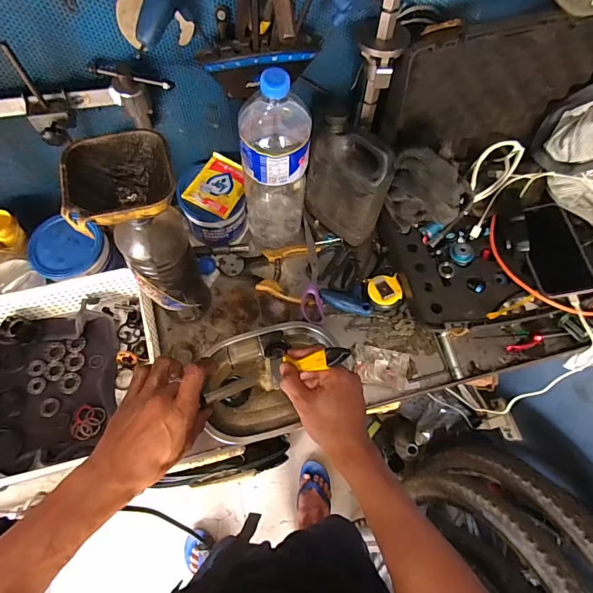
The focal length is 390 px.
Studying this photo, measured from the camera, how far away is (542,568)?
73.3 centimetres

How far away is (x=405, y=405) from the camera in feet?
3.699

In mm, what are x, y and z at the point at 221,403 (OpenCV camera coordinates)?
(-108, 155, 561)

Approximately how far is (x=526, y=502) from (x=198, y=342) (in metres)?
0.785

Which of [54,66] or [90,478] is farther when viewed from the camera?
[54,66]

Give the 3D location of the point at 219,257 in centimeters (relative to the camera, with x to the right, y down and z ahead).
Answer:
(-13.0, -6.5, 65.3)

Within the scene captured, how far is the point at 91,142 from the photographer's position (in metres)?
0.359

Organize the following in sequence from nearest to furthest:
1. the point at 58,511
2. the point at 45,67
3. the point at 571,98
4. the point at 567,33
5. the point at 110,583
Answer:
1. the point at 58,511
2. the point at 45,67
3. the point at 567,33
4. the point at 571,98
5. the point at 110,583

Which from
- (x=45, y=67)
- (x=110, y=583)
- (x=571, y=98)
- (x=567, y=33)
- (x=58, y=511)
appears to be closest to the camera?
(x=58, y=511)

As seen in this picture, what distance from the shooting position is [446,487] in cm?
93.9

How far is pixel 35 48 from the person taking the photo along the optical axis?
0.418m

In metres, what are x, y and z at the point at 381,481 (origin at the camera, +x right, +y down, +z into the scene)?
(0.086, 0.187, 0.393)

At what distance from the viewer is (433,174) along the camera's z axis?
53.5 cm

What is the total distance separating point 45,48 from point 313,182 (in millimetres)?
372

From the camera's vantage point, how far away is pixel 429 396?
1094 mm

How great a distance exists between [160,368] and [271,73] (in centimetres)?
32.9

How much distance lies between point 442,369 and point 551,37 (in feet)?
1.538

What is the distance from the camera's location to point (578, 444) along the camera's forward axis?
0.857m

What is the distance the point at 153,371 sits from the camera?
0.408 metres

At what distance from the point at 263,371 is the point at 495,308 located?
349mm

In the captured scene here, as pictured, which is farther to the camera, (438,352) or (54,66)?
(438,352)

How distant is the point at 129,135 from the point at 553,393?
97.6 centimetres
